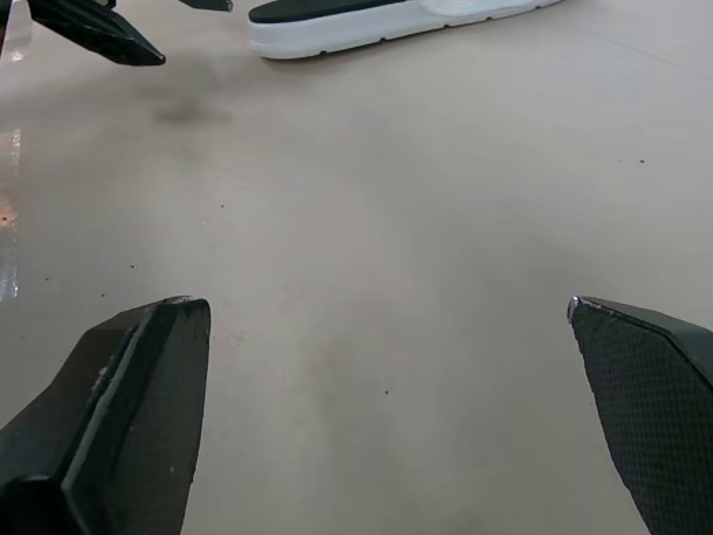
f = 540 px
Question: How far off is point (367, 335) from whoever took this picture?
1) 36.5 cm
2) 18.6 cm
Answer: 2

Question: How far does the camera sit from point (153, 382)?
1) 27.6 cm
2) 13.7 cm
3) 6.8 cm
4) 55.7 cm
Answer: 3

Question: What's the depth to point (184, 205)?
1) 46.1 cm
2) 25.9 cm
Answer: 2

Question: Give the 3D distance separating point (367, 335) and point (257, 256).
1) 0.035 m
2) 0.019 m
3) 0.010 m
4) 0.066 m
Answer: 4

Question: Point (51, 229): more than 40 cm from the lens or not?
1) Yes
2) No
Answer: 2

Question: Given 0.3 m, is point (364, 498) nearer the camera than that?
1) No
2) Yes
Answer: 2

